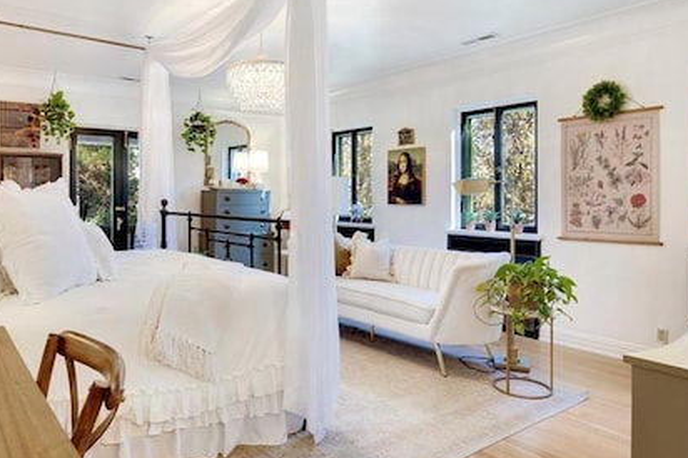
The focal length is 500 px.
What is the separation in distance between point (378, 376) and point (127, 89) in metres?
4.53

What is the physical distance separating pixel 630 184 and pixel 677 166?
13.2 inches

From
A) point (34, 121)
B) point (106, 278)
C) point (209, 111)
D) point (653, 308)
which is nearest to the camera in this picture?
point (106, 278)

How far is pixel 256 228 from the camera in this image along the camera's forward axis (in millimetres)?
6528

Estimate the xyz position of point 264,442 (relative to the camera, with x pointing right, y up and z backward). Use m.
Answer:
(-0.41, -1.07, -2.61)

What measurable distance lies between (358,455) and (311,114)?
169 cm

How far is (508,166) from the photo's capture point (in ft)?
17.2

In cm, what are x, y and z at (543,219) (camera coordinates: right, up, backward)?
(179, 10, -486)

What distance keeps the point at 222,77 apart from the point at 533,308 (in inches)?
156

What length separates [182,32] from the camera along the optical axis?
339 cm

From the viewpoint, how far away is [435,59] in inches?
209

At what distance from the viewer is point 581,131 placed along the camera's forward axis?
14.9ft

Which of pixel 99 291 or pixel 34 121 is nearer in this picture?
pixel 99 291

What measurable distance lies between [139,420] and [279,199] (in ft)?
18.3

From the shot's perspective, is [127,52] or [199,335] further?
[127,52]

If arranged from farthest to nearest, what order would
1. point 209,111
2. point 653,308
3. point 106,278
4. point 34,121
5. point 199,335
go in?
point 209,111, point 34,121, point 653,308, point 106,278, point 199,335

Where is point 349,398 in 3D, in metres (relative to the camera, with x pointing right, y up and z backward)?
(0.02, -1.05, -3.27)

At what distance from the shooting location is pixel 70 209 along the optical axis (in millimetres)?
2666

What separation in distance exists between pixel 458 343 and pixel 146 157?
2.78 metres

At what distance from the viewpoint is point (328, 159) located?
8.45 feet

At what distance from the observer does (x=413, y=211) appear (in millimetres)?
5905

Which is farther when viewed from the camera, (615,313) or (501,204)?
(501,204)

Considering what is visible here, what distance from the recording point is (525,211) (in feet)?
16.8
